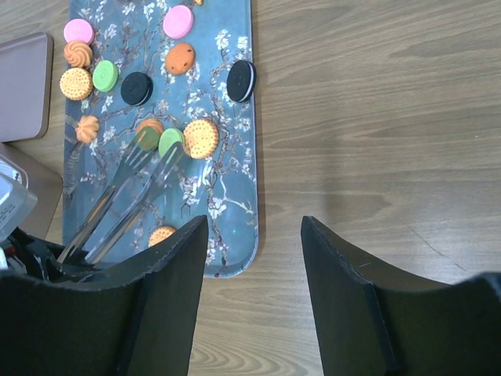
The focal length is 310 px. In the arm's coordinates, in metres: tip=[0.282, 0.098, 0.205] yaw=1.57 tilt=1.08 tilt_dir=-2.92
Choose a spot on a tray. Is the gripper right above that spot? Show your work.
Tray: at (216, 187)
Spot straight below the gripper: (322, 230)
Gap right in the image: about -0.122 m
Gap up in the image: about 0.052 m
Image right, in the arm's axes = (cos(yaw), sin(yaw)) = (cos(1.57), sin(1.57)) = (0.001, 1.000)
Image up, in the arm's axes = (-sin(yaw), cos(yaw)) = (-1.000, 0.001)
Move = gap right * image right + gap up * image up = -0.122 * (0.001, 1.000) + 0.052 * (-1.000, 0.001) = (-0.052, -0.122) m
Target = tip + move = (0.282, 0.098) + (-0.052, -0.122) = (0.230, -0.024) m
Distance to move = sqrt((-0.052)^2 + (-0.122)^2) = 0.133 m
Lined up (within 0.02 m)? 0.133 >= 0.02, so no
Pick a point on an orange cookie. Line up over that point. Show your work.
Orange cookie: at (180, 59)
Spot straight below the gripper: (322, 230)
Gap right in the image: about -0.167 m
Gap up in the image: about 0.221 m
Image right, in the arm's axes = (cos(yaw), sin(yaw)) = (cos(1.57), sin(1.57)) = (0.001, 1.000)
Image up, in the arm's axes = (-sin(yaw), cos(yaw)) = (-1.000, 0.001)
Move = gap right * image right + gap up * image up = -0.167 * (0.001, 1.000) + 0.221 * (-1.000, 0.001) = (-0.221, -0.167) m
Target = tip + move = (0.282, 0.098) + (-0.221, -0.167) = (0.061, -0.069) m
Distance to move = sqrt((-0.221)^2 + (-0.167)^2) = 0.277 m
Lined up already (within 0.02 m)? 0.277 >= 0.02, so no
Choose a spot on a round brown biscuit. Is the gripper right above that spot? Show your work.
Round brown biscuit: at (200, 133)
Spot straight below the gripper: (322, 230)
Gap right in the image: about -0.136 m
Gap up in the image: about 0.117 m
Image right, in the arm's axes = (cos(yaw), sin(yaw)) = (cos(1.57), sin(1.57)) = (0.001, 1.000)
Image up, in the arm's axes = (-sin(yaw), cos(yaw)) = (-1.000, 0.001)
Move = gap right * image right + gap up * image up = -0.136 * (0.001, 1.000) + 0.117 * (-1.000, 0.001) = (-0.117, -0.136) m
Target = tip + move = (0.282, 0.098) + (-0.117, -0.136) = (0.165, -0.038) m
Distance to move = sqrt((-0.117)^2 + (-0.136)^2) = 0.179 m
Lined up (within 0.02 m)? 0.179 >= 0.02, so no
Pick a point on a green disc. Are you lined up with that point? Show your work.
Green disc: at (105, 76)
Spot straight below the gripper: (322, 230)
Gap right in the image: about -0.297 m
Gap up in the image: about 0.225 m
Image right, in the arm's axes = (cos(yaw), sin(yaw)) = (cos(1.57), sin(1.57)) = (0.001, 1.000)
Image up, in the arm's axes = (-sin(yaw), cos(yaw)) = (-1.000, 0.001)
Move = gap right * image right + gap up * image up = -0.297 * (0.001, 1.000) + 0.225 * (-1.000, 0.001) = (-0.225, -0.297) m
Target = tip + move = (0.282, 0.098) + (-0.225, -0.297) = (0.057, -0.199) m
Distance to move = sqrt((-0.225)^2 + (-0.297)^2) = 0.373 m
Lined up (within 0.02 m)? 0.373 >= 0.02, so no
